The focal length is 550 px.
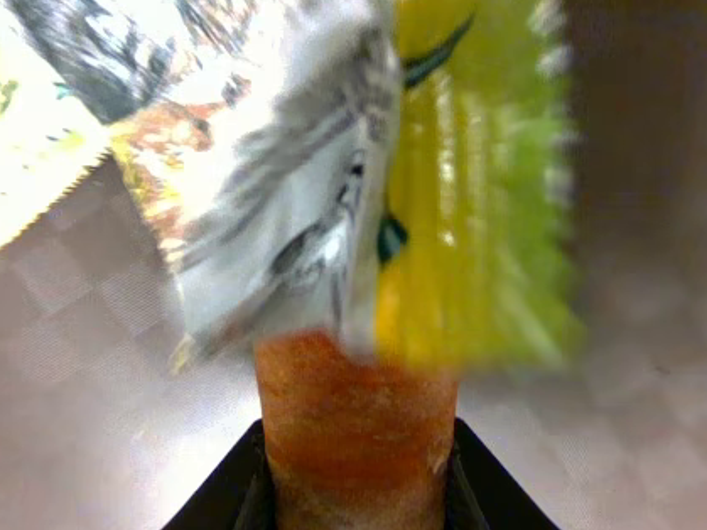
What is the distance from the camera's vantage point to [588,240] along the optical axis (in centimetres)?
10.5

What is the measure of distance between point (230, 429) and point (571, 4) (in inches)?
4.12

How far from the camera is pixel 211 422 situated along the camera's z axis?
0.115 metres

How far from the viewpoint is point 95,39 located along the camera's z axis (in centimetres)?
8.8

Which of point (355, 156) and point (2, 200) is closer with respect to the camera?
point (355, 156)

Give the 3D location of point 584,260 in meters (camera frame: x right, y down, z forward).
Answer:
(0.045, -0.001, 0.106)

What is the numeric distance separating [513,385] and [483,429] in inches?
0.45

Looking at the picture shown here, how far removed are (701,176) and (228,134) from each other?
0.282 ft

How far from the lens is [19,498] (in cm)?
12.0

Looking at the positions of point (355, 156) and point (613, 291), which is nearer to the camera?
point (355, 156)

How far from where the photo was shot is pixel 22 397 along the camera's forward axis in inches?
4.52

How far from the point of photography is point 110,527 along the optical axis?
0.398 ft

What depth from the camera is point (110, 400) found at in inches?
4.51

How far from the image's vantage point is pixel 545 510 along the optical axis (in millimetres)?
118

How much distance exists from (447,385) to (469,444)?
0.45 inches

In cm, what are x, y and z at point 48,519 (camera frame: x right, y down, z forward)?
(-6.8, 5.6, 12.1)

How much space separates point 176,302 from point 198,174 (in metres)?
0.034

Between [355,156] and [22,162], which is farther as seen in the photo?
[22,162]

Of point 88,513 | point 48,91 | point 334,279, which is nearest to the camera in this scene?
point 334,279

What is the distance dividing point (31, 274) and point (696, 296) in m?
0.132

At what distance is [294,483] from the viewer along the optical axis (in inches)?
3.10

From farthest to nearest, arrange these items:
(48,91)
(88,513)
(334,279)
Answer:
(88,513) → (48,91) → (334,279)

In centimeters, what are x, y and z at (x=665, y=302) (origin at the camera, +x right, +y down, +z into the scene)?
(6.1, 0.7, 10.7)
